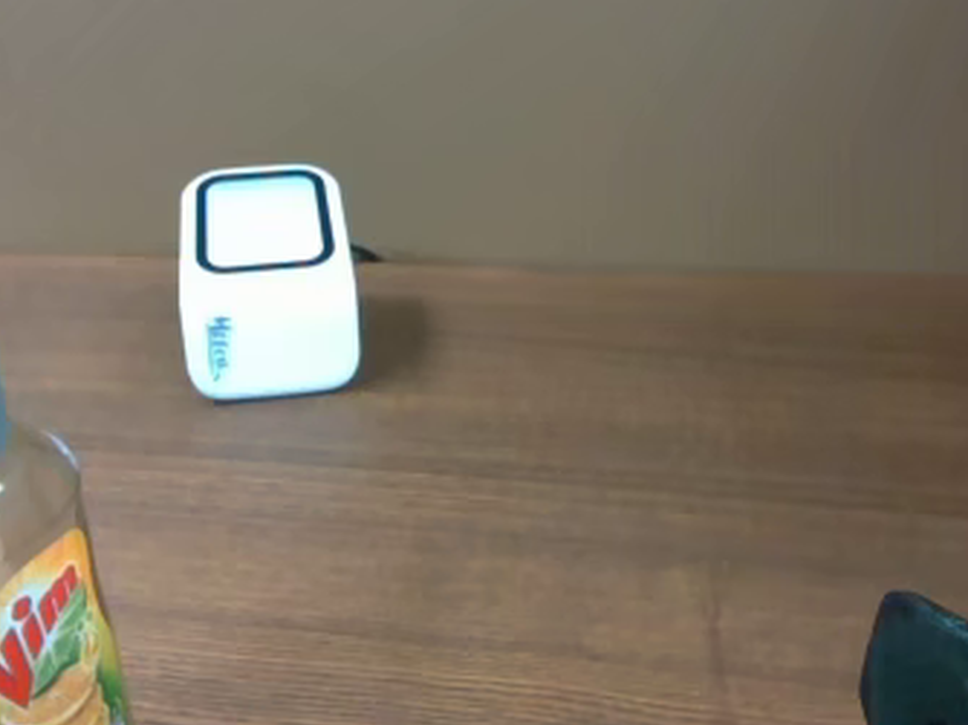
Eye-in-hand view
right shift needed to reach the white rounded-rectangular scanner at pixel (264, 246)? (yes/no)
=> No.
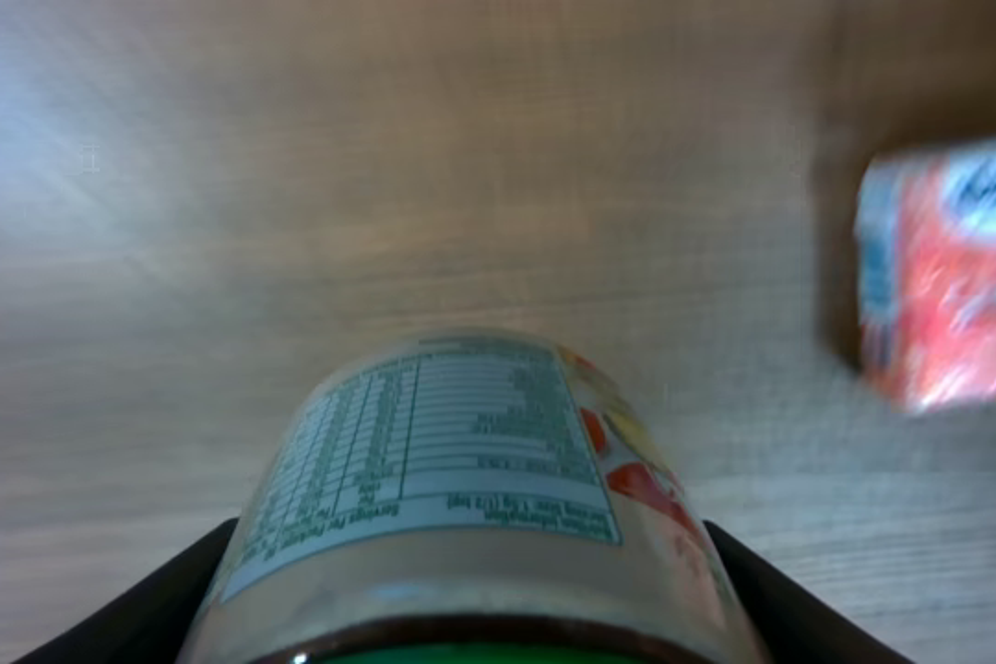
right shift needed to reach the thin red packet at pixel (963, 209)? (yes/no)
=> Yes.
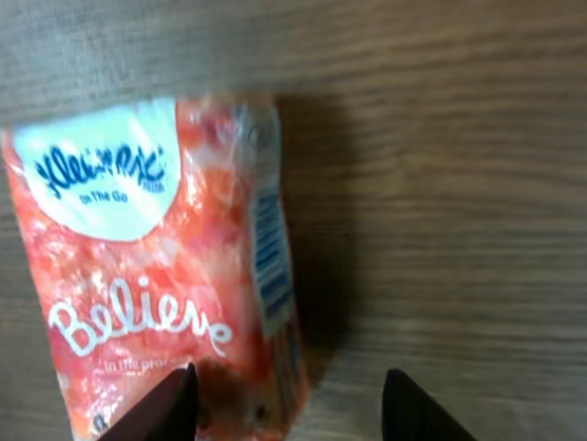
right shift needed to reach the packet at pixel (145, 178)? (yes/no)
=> No.
